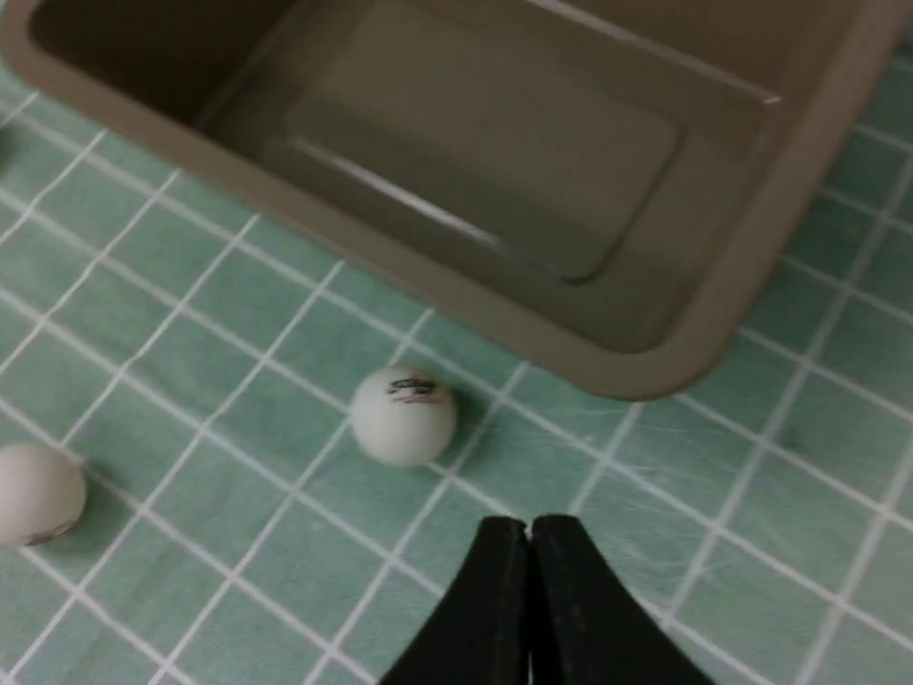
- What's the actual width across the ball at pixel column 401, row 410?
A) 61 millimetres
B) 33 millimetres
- B)
